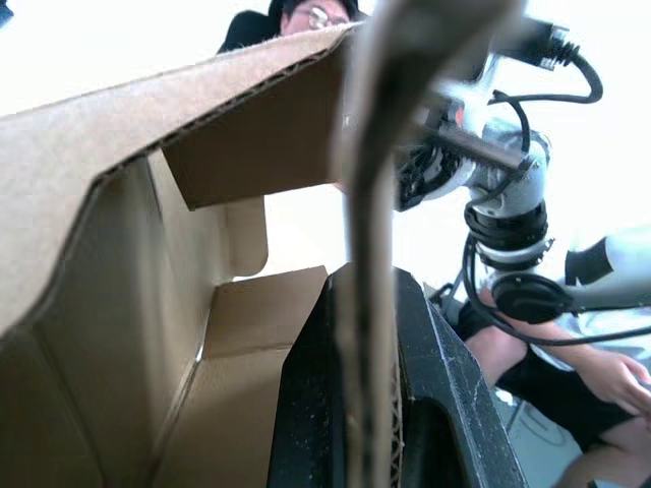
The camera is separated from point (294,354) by 67 millimeters.
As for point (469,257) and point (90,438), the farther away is point (469,257).
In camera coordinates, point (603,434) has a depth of 909 millimeters.
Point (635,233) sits 305 millimeters from the camera.
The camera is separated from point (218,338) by 145 millimeters.
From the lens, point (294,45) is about 60 millimeters away.
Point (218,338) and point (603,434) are 1111 millimeters apart.
